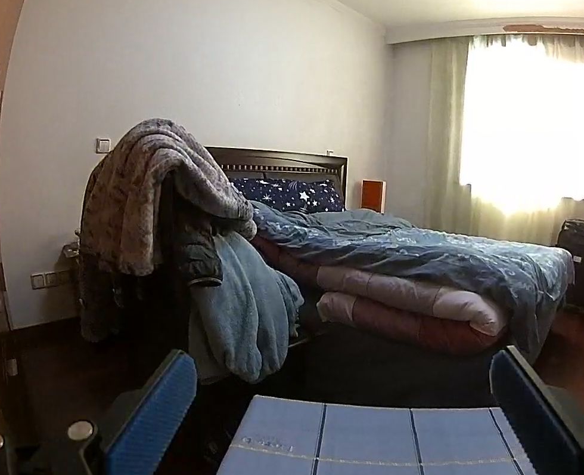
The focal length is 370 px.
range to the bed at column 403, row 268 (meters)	0.96
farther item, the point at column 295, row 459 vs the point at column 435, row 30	point at column 435, row 30
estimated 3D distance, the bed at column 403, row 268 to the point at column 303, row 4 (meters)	2.81
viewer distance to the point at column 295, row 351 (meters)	1.11
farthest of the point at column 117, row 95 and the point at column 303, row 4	point at column 303, row 4
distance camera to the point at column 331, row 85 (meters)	3.16
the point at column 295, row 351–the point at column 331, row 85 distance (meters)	2.72
